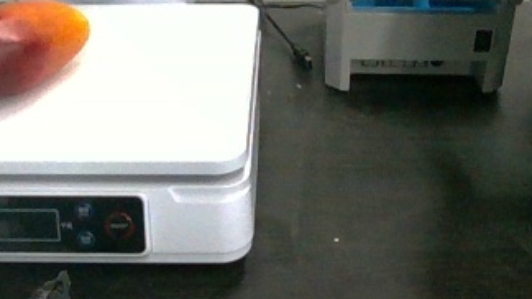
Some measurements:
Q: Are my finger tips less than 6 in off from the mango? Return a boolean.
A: False
